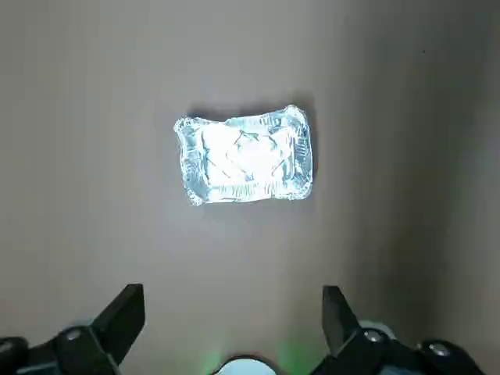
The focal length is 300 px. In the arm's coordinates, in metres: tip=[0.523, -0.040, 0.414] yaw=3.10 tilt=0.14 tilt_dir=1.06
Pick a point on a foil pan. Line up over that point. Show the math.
Foil pan: pixel (252, 158)
Where the gripper would land: (264, 164)
Gap right in the image: about -0.021 m
Gap up in the image: about 0.011 m
Image right, in the arm's axes = (cos(yaw), sin(yaw)) = (cos(3.10), sin(3.10)) = (-0.999, 0.042)
Image up, in the arm's axes = (-sin(yaw), cos(yaw)) = (-0.042, -0.999)
Move = gap right * image right + gap up * image up = -0.021 * (-0.999, 0.042) + 0.011 * (-0.042, -0.999) = (0.021, -0.012) m
Target = tip + move = (0.523, -0.040) + (0.021, -0.012) = (0.544, -0.052) m
Distance to move = sqrt(0.021^2 + (-0.012)^2) = 0.024 m
Lined up to begin with (within 0.02 m)? 0.024 >= 0.02, so no
